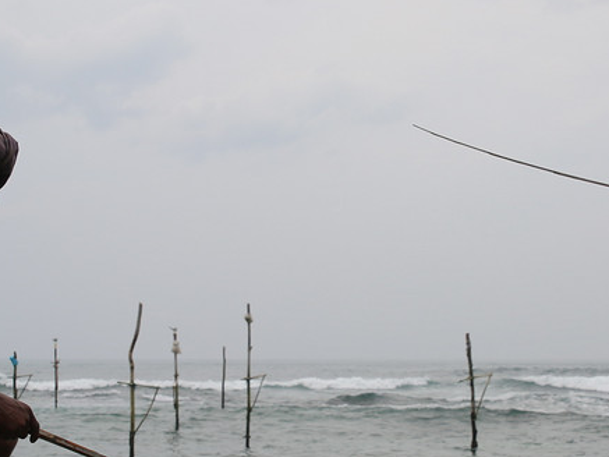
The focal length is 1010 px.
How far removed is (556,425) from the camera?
2971 cm

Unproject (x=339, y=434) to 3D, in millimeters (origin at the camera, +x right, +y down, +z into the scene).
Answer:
(958, 5626, 27183)

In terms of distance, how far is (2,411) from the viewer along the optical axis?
267cm

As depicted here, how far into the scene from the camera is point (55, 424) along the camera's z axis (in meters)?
29.3

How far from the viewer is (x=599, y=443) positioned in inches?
951

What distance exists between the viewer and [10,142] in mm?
2998

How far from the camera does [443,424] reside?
30.8 metres

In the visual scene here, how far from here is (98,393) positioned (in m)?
48.2

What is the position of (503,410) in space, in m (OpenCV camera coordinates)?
(7.18, 6.56, 35.71)

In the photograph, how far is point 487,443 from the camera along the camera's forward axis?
24984 millimetres

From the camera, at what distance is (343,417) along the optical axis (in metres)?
33.1

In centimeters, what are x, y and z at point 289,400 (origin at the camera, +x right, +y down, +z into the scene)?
(-63, 727, 4202)
